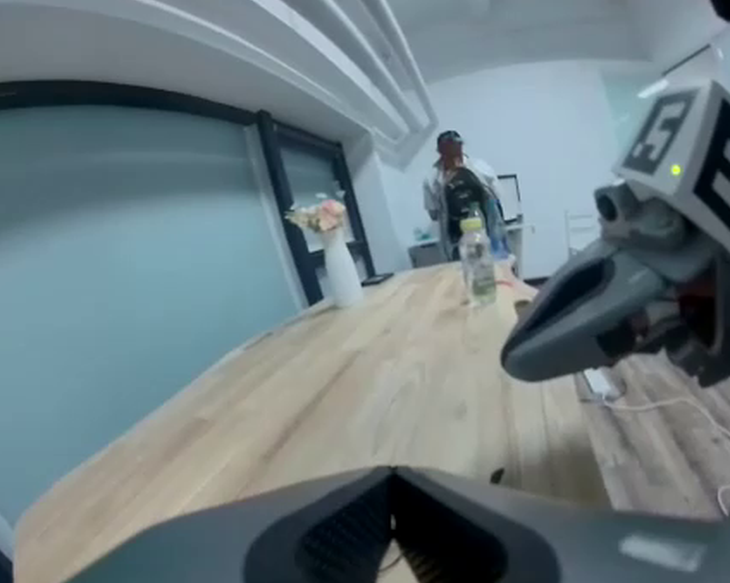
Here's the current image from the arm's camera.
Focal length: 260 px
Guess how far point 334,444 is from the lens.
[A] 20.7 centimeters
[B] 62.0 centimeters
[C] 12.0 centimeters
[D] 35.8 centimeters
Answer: A
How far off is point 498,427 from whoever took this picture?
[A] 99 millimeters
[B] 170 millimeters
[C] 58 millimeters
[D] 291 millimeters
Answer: B
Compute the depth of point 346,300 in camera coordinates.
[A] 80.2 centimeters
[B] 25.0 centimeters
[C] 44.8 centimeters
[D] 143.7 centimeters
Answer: A
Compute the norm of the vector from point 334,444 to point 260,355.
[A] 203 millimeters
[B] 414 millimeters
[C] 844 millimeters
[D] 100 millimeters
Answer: B
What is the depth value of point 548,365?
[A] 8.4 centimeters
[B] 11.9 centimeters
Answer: B
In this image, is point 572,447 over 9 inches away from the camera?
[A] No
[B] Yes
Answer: A
